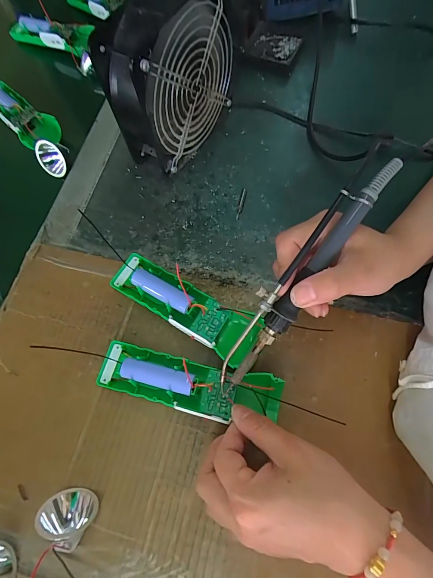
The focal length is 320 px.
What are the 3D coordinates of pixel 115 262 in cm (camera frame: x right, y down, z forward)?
(-10.6, -2.7, 33.5)

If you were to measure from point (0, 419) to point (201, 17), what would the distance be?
1.283 ft

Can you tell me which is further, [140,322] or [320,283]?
[140,322]

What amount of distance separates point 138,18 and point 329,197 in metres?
0.24

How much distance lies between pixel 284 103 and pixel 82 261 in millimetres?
307

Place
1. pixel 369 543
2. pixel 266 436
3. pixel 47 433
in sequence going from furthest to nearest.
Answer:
pixel 47 433
pixel 266 436
pixel 369 543

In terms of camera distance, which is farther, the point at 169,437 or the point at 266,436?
the point at 169,437

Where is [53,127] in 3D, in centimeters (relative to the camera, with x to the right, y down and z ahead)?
(-19.1, -18.9, 37.3)

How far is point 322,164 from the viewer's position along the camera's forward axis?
36.8 cm

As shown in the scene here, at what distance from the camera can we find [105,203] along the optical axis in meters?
0.36

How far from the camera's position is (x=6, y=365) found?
0.30 metres

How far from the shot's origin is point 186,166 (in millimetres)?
374

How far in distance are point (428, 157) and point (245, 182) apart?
213 mm

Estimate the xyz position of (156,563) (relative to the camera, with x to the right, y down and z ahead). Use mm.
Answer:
(-46, 209, 243)

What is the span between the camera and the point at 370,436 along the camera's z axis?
0.27 m

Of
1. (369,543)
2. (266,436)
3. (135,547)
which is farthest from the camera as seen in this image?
(135,547)

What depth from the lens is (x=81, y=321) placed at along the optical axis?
1.027 feet

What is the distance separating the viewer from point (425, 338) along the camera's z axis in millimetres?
259

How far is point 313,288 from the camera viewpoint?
22.0 centimetres

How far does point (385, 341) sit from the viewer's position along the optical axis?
296 mm

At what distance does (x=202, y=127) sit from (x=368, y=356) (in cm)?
30.2

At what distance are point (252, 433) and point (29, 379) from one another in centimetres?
21.1

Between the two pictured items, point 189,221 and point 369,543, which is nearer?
point 369,543
